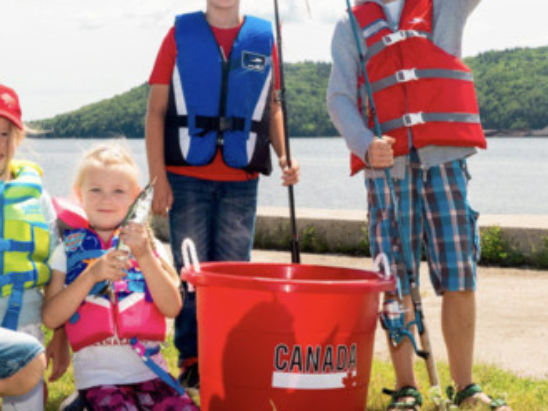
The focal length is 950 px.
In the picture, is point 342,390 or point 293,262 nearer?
point 342,390

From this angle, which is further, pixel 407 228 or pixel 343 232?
pixel 343 232

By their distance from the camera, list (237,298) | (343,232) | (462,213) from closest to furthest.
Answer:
(237,298) → (462,213) → (343,232)

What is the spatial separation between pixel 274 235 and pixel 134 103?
59.0 m

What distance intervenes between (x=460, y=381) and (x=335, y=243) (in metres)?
4.90

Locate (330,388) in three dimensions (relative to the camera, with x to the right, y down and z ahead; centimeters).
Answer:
(20, 65, 343)

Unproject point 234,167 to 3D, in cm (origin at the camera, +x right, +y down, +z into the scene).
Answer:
(-18, -18, 438)

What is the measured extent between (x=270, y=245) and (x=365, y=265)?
1.31 meters

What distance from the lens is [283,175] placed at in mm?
4312

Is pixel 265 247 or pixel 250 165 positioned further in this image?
pixel 265 247

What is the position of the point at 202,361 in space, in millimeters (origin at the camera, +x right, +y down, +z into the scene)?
(-272, 594, 3607)

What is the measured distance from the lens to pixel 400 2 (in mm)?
4064

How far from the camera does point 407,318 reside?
13.2 feet

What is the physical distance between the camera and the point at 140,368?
3.70 meters

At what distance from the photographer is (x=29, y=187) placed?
12.5ft

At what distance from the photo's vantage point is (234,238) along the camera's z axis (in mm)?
4482

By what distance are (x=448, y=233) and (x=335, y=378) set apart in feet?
2.87

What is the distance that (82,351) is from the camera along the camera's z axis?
3.69 metres

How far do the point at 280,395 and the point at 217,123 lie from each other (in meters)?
1.45

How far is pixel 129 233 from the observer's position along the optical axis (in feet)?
11.0

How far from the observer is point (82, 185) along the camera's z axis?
3.86m

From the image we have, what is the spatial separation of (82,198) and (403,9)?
61.5 inches

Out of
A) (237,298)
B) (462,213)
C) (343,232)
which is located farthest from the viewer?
(343,232)
